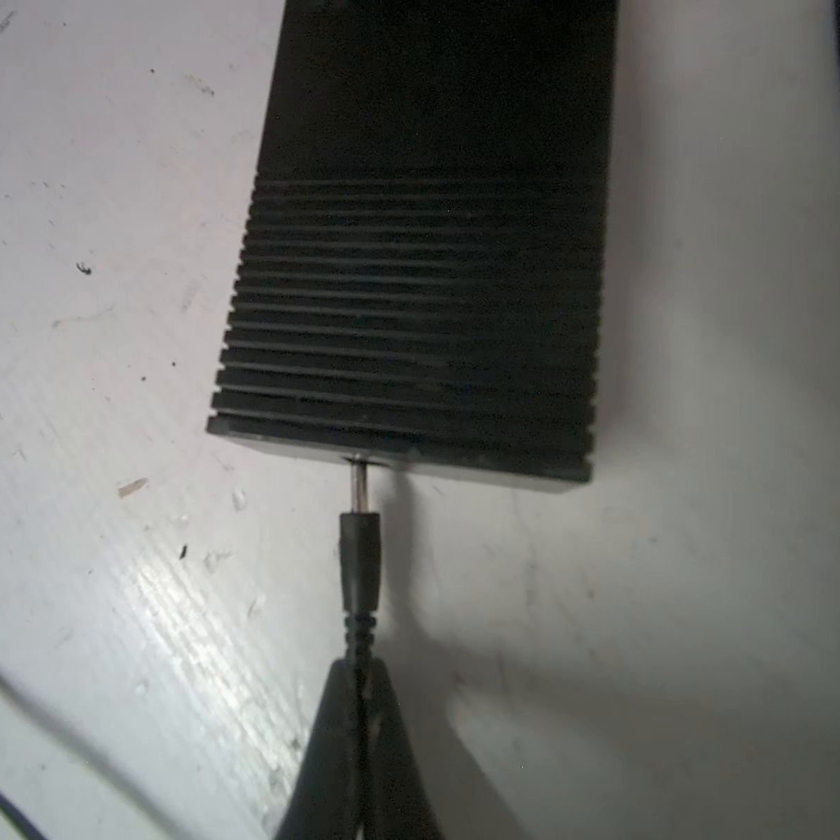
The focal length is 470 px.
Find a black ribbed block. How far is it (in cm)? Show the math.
Location: (414, 330)
Endpoints: (249, 215), (602, 241)
Apparent span = sqrt((602 - 249)^2 + (241 - 215)^2) = 354 px
Physical span: about 6.5 cm
Distance = focal length * physical span / apparent span = 470 * 6.5 / 354 = 8.6 cm
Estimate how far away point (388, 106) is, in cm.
9.1
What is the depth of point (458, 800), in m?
0.09
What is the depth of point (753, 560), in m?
0.09
